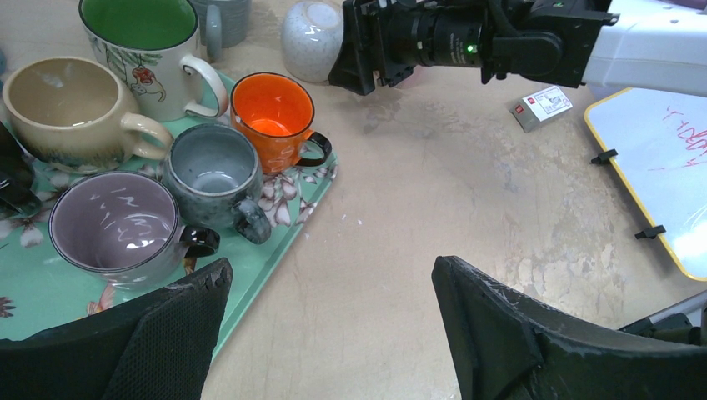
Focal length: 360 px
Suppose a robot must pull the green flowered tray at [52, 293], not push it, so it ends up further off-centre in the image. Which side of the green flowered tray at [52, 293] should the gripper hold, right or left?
Left.

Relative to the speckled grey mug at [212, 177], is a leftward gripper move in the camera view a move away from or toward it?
Toward.

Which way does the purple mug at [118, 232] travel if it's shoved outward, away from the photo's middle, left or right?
Left.

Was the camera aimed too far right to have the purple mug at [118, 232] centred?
Yes.

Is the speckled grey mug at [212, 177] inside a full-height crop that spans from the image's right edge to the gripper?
No.

